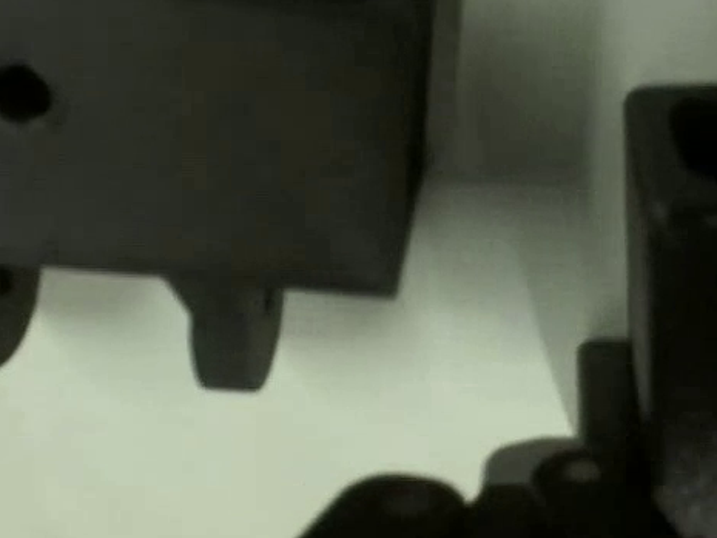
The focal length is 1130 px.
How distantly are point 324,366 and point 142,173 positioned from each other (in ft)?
0.189

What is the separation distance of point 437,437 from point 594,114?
5.6 centimetres

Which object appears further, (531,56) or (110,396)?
(110,396)

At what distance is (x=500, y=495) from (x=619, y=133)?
5.1 cm

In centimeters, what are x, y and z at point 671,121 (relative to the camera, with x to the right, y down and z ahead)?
(3.8, -1.8, 13.4)

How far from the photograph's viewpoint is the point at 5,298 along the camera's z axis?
15.1 centimetres

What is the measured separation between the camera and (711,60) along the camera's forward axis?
0.140m

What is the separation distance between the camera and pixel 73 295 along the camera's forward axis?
168 millimetres

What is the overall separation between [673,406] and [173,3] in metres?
0.064

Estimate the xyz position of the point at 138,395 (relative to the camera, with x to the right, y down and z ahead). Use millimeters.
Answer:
(-31, 18, 174)

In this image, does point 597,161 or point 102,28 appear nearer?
point 102,28

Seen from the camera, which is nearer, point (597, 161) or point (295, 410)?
point (597, 161)

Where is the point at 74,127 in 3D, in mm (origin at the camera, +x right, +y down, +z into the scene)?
(-27, -14, 117)

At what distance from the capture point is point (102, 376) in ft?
0.569

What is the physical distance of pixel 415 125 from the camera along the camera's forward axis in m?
0.118

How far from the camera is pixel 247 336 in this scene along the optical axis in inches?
5.54

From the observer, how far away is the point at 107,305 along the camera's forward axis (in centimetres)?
16.8

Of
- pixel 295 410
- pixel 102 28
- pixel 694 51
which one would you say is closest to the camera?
pixel 102 28

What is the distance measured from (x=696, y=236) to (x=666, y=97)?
3.4 cm

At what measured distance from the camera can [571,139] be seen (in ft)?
0.484

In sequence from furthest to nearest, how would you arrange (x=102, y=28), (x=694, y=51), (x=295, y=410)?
(x=295, y=410), (x=694, y=51), (x=102, y=28)

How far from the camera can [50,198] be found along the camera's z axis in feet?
0.395

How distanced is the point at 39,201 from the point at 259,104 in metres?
0.024
